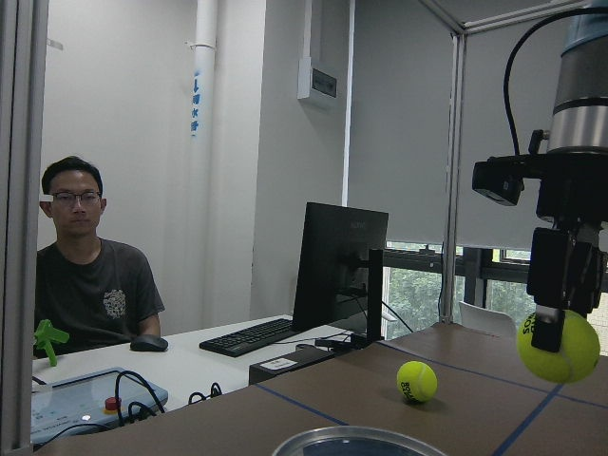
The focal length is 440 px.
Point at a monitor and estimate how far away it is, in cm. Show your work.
Position in the image: (338, 287)
Edges: (337, 320), (350, 207)
Apparent span = sqrt((350 - 337)^2 + (320 - 207)^2) = 114 px
True span ≈ 31.4 cm
Distance = focal length * true span / apparent span = 440 * 31.4 / 114 = 121.2 cm
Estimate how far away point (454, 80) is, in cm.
136.0
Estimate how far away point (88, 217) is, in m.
1.417
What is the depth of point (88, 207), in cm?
141.2
